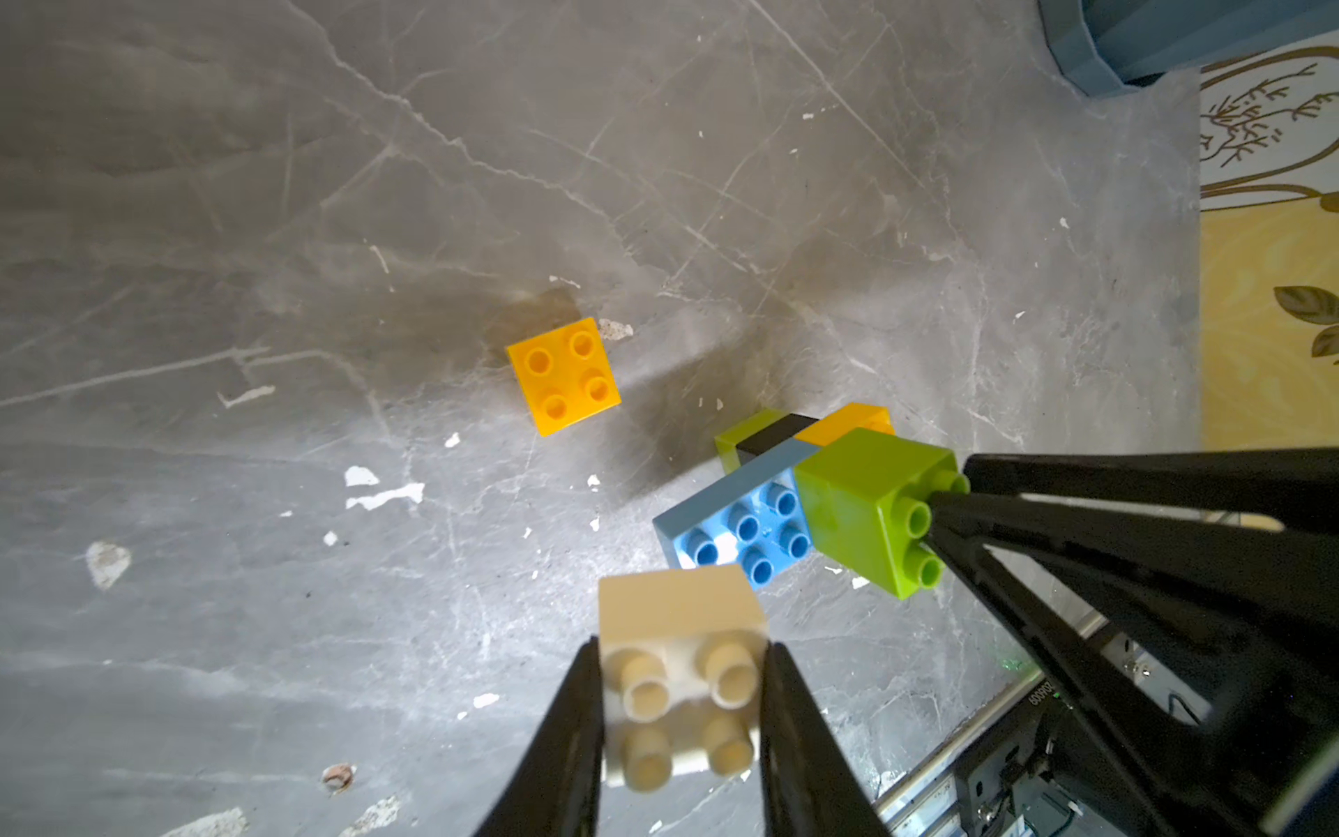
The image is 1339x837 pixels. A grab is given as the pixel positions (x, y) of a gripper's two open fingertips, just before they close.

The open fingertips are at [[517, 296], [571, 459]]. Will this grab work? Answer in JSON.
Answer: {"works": true}

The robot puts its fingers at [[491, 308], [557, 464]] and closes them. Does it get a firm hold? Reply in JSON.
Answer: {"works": true}

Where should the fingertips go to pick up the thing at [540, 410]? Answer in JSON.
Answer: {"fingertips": [[491, 404], [623, 347]]}

